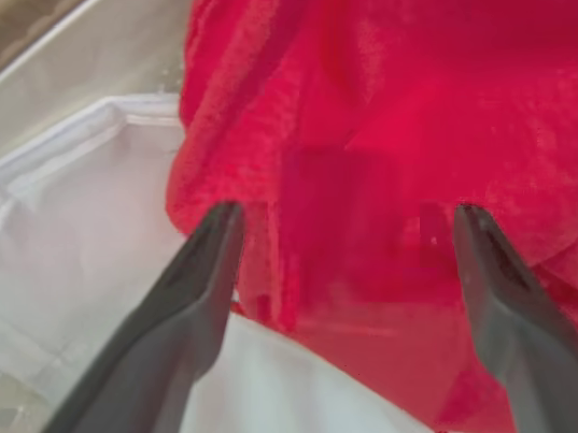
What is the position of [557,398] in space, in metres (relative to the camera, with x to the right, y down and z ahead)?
(0.037, 0.025, 0.069)

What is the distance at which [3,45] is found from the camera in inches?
5.34

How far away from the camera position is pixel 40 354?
0.591 feet

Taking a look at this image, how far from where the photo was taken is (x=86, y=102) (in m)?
0.161

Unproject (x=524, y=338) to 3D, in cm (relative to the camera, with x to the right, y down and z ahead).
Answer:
(3.7, 1.9, 7.7)

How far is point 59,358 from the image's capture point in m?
0.185

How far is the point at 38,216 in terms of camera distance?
0.167 meters

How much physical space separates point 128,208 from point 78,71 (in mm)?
47

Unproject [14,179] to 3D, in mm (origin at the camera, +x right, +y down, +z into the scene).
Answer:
(-78, -10, 157)

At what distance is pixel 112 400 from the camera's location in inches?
2.80

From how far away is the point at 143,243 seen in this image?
0.185 meters

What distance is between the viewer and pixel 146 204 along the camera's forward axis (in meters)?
0.179

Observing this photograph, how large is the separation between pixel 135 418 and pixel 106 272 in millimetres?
124

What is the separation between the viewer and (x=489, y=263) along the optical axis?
9.1cm
